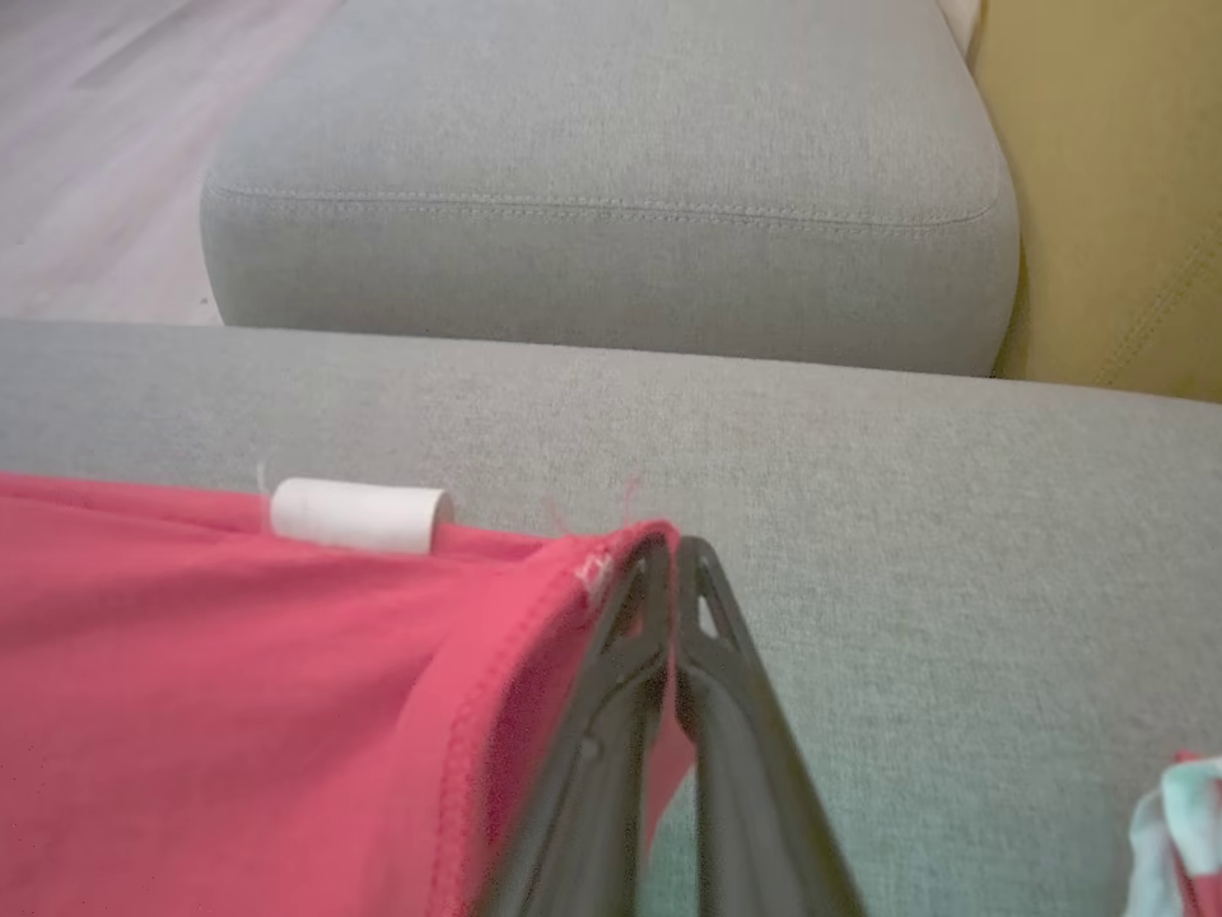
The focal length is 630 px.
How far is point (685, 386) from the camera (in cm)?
24.7
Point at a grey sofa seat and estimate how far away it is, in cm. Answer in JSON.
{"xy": [684, 176], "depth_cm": 36.7}
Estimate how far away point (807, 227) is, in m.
0.366
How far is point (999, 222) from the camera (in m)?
0.383
